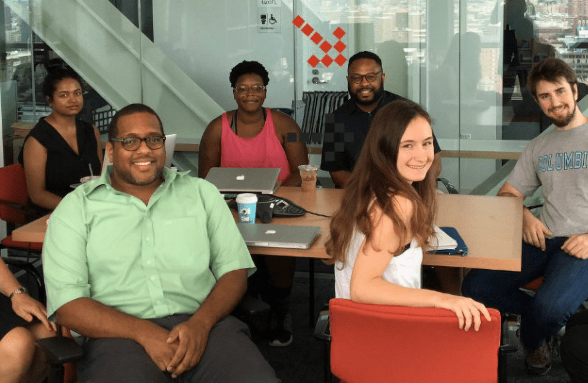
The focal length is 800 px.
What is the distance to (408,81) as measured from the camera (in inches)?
228

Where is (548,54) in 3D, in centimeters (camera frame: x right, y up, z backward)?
(175, 94, -551)

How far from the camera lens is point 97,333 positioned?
2.60m

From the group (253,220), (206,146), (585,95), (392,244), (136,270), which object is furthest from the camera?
(585,95)

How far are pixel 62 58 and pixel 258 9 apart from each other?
1574mm

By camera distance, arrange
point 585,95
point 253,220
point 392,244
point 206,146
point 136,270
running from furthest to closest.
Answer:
point 585,95 → point 206,146 → point 253,220 → point 136,270 → point 392,244

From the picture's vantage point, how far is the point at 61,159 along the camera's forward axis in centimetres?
445

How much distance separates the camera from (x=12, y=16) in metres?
5.71

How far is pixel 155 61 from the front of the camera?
6.19 meters

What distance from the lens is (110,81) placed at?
625 centimetres

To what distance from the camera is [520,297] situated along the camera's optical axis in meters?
3.61

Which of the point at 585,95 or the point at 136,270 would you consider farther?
the point at 585,95

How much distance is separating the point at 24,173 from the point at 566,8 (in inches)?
144

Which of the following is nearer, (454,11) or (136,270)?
(136,270)

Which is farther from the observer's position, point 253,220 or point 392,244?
point 253,220

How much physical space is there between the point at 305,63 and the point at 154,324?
3.62 metres

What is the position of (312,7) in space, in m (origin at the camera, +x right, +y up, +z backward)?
(0.14, 1.35, -5.86)

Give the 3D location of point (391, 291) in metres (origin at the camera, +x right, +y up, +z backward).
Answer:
(0.27, -0.28, -2.25)

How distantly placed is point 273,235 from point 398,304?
935 mm

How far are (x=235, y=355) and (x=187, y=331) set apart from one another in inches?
6.7

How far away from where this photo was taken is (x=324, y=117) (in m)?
5.92

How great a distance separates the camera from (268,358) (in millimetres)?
3787

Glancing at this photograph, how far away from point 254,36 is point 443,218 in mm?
3120
